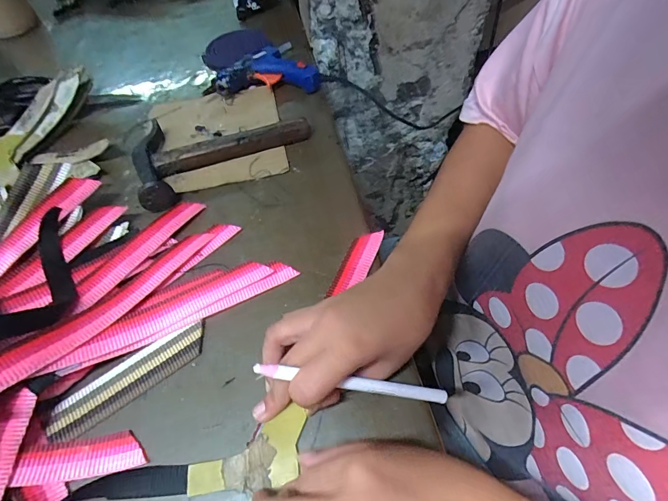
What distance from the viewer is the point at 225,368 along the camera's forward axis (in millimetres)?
281

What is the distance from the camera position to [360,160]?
60.6cm

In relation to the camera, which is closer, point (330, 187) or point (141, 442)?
point (141, 442)

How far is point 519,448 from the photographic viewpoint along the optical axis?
26.9cm

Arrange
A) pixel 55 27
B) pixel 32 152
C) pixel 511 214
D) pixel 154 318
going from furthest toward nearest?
pixel 55 27 → pixel 32 152 → pixel 154 318 → pixel 511 214

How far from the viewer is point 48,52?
0.651 m

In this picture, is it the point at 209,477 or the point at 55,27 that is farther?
the point at 55,27

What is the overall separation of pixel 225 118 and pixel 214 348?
0.286 metres

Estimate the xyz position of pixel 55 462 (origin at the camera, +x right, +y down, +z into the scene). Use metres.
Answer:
(-0.184, 0.140, 0.240)

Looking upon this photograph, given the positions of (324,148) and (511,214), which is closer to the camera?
(511,214)

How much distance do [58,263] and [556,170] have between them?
0.382m

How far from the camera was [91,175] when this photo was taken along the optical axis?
15.73 inches

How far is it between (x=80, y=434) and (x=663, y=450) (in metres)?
0.343

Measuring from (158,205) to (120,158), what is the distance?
0.105 metres

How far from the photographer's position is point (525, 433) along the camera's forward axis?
26.0cm

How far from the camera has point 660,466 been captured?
6.33 inches

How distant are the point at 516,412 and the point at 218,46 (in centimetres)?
59.7

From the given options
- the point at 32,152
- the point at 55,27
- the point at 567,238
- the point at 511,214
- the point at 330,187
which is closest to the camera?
the point at 567,238

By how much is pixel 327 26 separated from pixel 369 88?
94 millimetres

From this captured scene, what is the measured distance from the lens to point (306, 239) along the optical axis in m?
0.345

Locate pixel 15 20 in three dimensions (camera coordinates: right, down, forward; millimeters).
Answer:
(-541, -390, 617)

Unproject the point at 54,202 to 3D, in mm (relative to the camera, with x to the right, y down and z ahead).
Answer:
(-259, -45, 338)

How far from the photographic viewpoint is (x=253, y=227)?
356 millimetres
